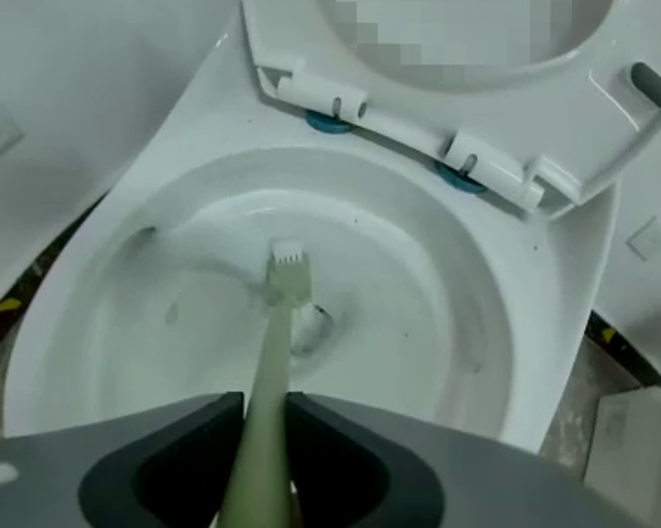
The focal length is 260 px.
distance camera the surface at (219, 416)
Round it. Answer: around 8 centimetres
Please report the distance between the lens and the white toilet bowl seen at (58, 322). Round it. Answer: around 12 centimetres
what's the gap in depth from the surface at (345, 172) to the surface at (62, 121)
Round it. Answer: around 10 centimetres
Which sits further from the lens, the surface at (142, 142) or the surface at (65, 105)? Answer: the surface at (142, 142)
